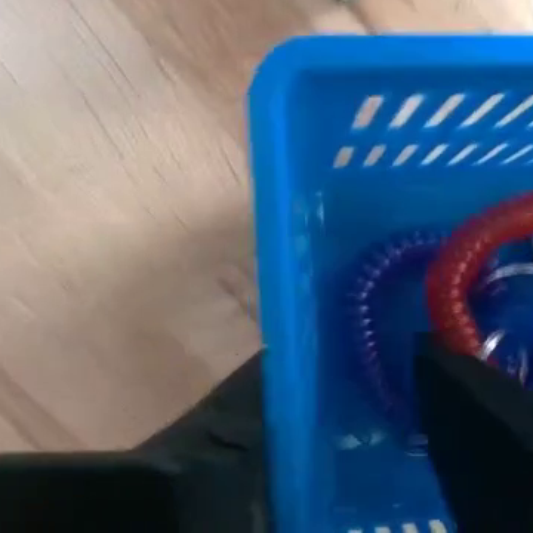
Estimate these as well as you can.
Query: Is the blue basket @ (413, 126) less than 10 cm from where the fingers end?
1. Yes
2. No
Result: 1. Yes
